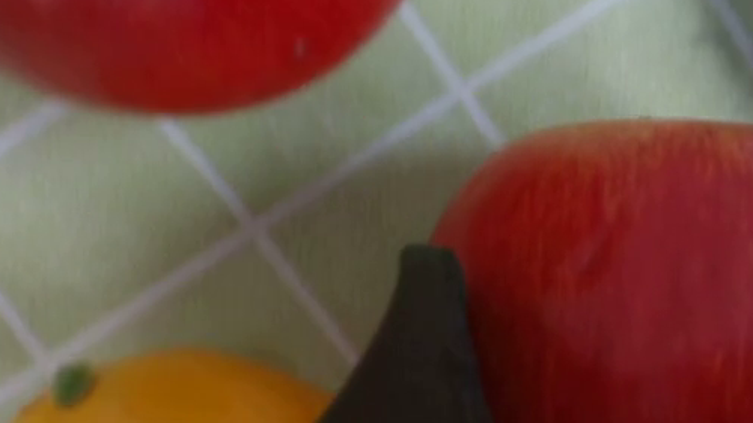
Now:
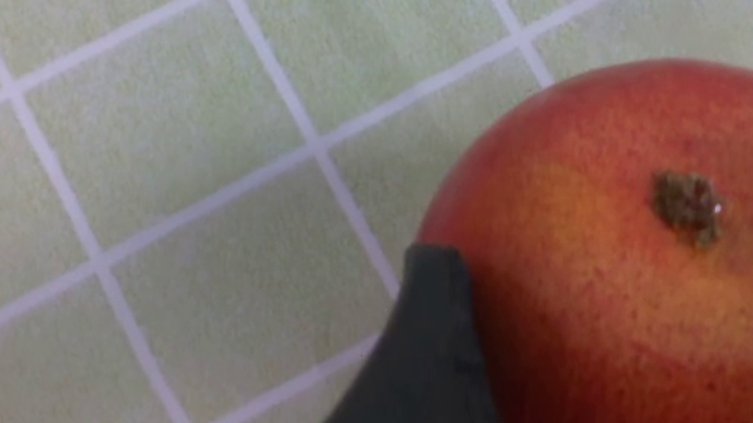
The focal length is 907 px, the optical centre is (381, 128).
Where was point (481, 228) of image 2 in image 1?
moved
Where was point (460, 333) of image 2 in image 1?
on the gripper
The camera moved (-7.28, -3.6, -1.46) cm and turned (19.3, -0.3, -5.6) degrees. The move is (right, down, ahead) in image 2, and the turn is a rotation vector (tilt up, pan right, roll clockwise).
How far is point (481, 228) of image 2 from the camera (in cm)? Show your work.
Same point in image 1: it moved, so can't triangulate
Depth by eye ~ 11.0 cm
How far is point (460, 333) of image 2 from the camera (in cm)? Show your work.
Same point in image 1: it moves with the camera, so can't triangulate
Depth by eye ~ 8.8 cm
